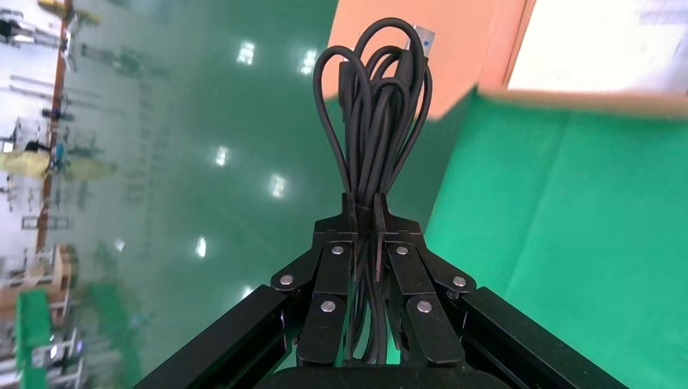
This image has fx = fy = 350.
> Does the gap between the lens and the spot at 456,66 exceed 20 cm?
yep
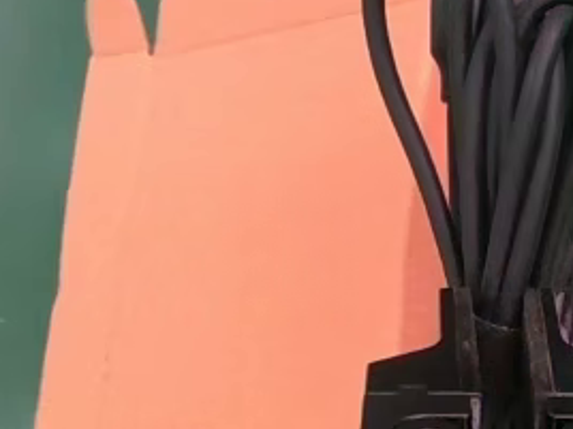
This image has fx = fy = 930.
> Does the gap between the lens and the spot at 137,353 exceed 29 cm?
yep
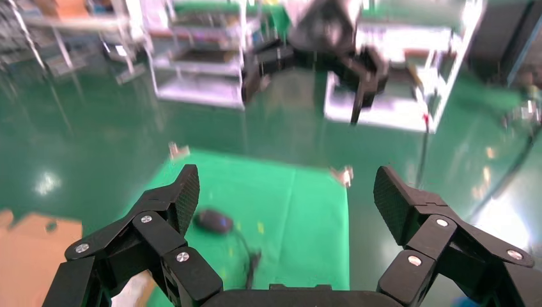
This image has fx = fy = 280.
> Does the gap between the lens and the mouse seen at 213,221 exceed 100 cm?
nope
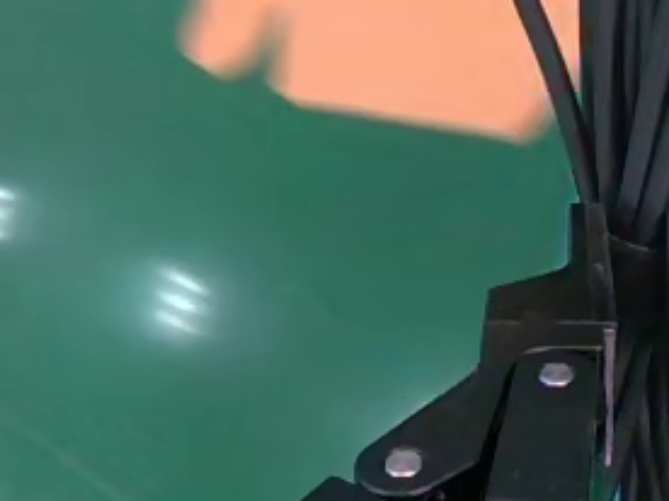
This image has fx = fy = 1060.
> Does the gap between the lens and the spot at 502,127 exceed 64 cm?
nope
